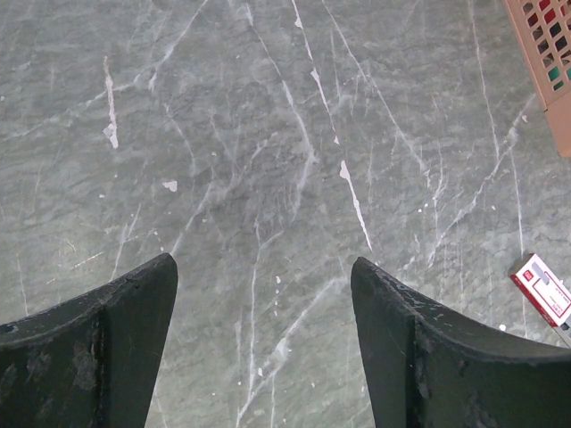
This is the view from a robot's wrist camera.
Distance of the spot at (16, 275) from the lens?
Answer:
317 millimeters
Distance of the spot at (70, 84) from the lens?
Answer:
377 millimeters
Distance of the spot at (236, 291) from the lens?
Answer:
352 millimeters
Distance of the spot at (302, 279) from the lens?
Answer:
368 millimeters
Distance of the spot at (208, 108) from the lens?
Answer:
400 millimeters
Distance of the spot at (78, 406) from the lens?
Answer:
75 millimeters
